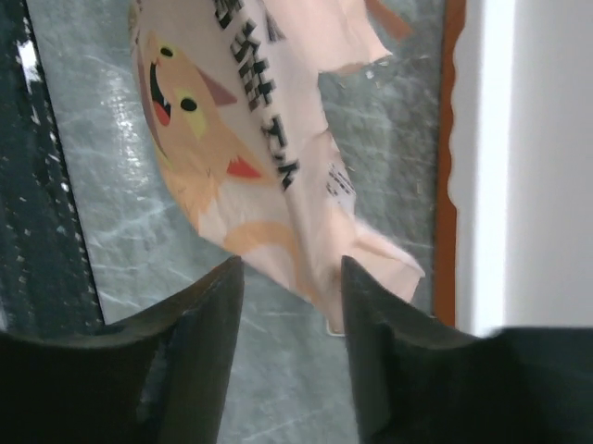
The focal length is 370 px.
Give the 3D distance separating the spot at pixel (558,411) and the spot at pixel (574,279).
A) 37.8 centimetres
B) 19.1 centimetres

B

Pick the farther one: the spot at pixel (558,411) or the spot at pixel (111,251).
A) the spot at pixel (111,251)
B) the spot at pixel (558,411)

A

Tell me the distance from the camera to the spot at pixel (574,279).
A) 18.1 centimetres
B) 34.9 centimetres
C) 67.5 centimetres
D) 9.3 centimetres

A

The spot at pixel (322,154) is how far from the camera?
A) 14.1 centimetres
B) 3.6 centimetres
C) 9.0 centimetres
D) 5.7 centimetres

A

For the spot at pixel (265,247) and the spot at pixel (17,220), which is farther from the camera?
A) the spot at pixel (17,220)
B) the spot at pixel (265,247)

A

If I'm looking through this camera, how far away is the spot at pixel (56,129)?
A) 113.5 centimetres
B) 231.8 centimetres
C) 55.6 centimetres
D) 27.2 centimetres

D

How far would I have to move to get from the spot at pixel (56,129) to the spot at pixel (322,154) in a straight line?
A) 5.3 centimetres
B) 50.3 centimetres
C) 11.2 centimetres
D) 23.8 centimetres

D

